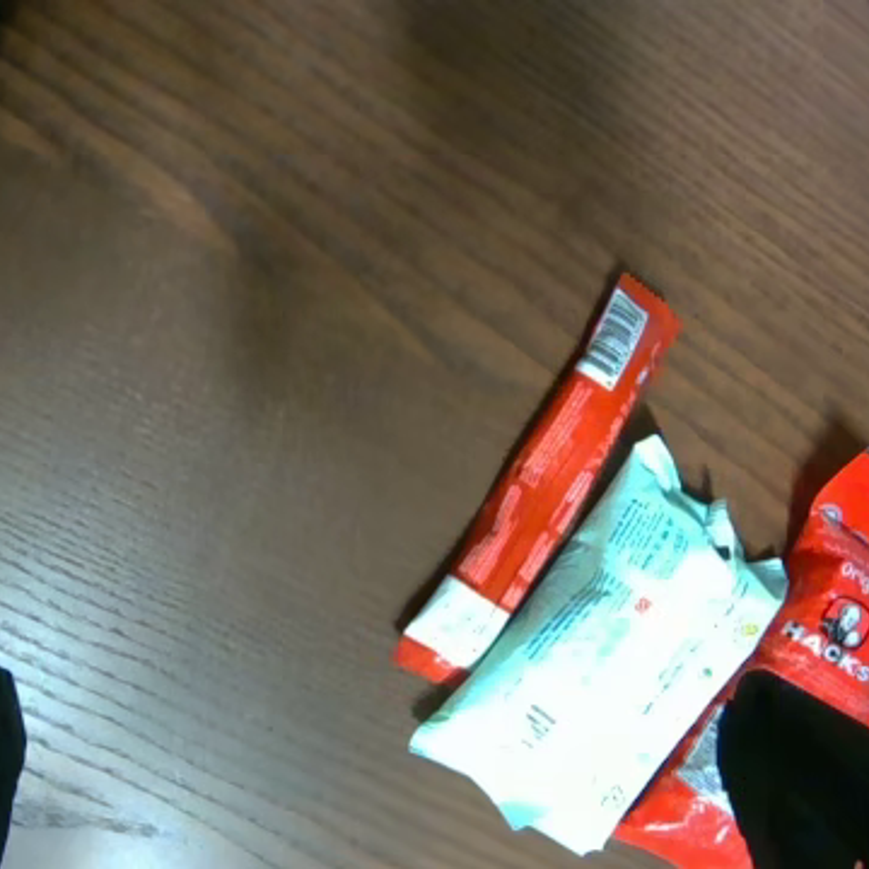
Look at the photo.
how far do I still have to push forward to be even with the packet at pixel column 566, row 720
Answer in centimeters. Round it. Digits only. 12
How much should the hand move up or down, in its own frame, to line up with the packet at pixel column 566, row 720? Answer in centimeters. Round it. down 13
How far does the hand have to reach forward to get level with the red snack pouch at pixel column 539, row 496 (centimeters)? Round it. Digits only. 16
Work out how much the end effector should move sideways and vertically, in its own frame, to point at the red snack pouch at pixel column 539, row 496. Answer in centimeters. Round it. right 6 / down 6
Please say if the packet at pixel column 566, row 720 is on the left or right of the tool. right
